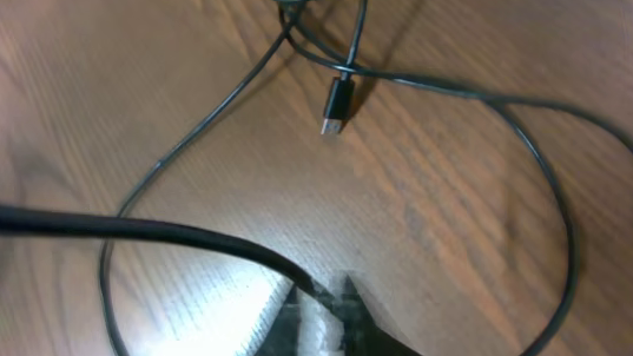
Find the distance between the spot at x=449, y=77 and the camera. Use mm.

Depth: 253 mm.

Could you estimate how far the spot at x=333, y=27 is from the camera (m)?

Around 0.285 m.

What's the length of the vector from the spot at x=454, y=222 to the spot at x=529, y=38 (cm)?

I'd say 12.8 cm.

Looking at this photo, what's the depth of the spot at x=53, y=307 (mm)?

It's 303 mm away.

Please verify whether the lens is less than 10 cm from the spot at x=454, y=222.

No

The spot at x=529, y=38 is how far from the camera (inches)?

Maybe 9.6 in.

